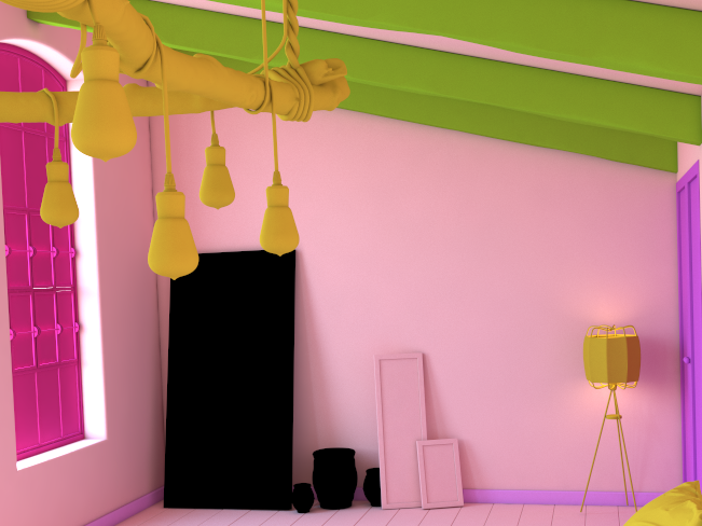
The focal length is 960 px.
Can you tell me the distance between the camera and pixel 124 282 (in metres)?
8.07

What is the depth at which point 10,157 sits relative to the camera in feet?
22.9

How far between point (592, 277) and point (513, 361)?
0.93 m

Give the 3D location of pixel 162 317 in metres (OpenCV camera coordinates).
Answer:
(-1.71, 0.50, 8.65)

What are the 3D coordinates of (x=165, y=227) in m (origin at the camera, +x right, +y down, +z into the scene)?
(-0.37, -0.07, 1.92)

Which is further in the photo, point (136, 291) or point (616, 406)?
point (136, 291)

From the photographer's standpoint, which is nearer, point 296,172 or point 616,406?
point 616,406

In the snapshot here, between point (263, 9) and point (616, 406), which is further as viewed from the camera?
point (616, 406)

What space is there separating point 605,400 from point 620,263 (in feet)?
3.65

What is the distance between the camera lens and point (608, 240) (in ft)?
25.3

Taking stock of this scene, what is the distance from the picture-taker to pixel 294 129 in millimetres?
8353

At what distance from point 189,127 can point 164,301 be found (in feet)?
5.14

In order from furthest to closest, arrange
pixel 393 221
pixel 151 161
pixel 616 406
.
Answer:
pixel 151 161
pixel 393 221
pixel 616 406

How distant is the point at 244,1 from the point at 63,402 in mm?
4077

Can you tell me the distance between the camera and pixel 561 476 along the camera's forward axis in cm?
777

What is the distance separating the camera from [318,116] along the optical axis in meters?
8.30

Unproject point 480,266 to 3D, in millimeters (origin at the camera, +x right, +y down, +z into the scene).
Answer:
(1075, 34, 7951)

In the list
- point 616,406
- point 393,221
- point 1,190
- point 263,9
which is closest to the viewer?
point 263,9

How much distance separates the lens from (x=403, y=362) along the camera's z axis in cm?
801

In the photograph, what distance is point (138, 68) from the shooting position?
1953 millimetres

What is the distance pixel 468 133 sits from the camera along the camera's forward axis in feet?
26.2

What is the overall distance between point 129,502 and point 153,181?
9.33 feet

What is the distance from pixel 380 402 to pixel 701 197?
321 centimetres
